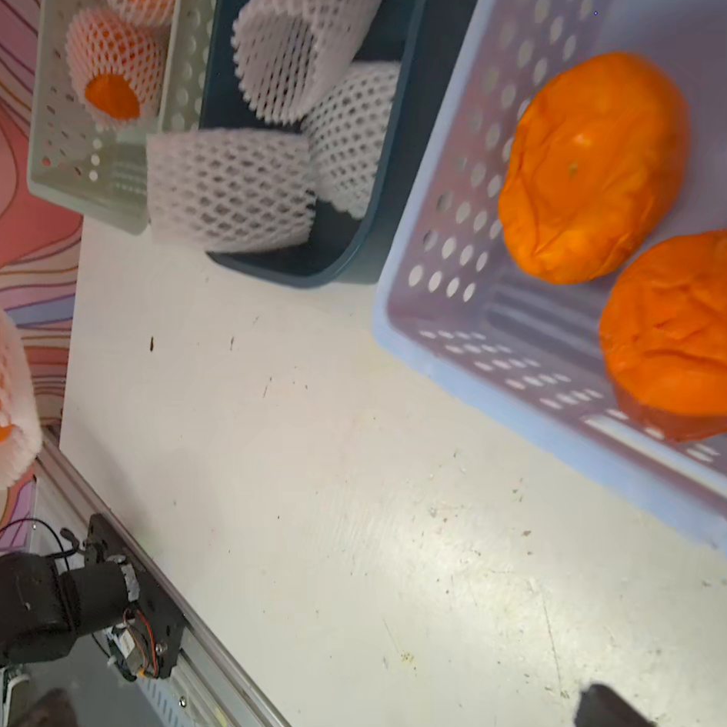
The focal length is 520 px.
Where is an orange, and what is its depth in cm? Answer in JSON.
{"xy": [599, 151], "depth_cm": 19.2}
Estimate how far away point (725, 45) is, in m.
0.20
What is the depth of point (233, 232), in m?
0.31
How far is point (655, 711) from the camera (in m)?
0.23
